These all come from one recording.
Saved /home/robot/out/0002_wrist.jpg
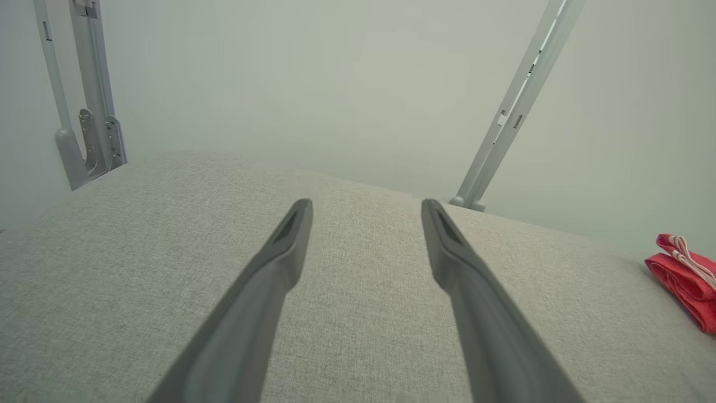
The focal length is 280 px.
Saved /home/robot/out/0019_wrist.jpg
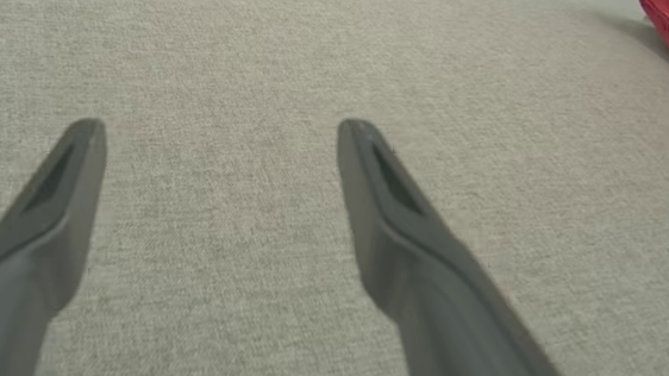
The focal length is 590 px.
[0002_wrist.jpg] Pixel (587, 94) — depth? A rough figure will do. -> 64 centimeters
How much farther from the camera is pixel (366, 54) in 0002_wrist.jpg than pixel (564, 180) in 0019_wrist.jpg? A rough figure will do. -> 34 centimeters
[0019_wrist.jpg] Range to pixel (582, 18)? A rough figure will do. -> 46 centimeters
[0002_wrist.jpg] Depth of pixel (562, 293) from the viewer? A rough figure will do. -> 31 centimeters
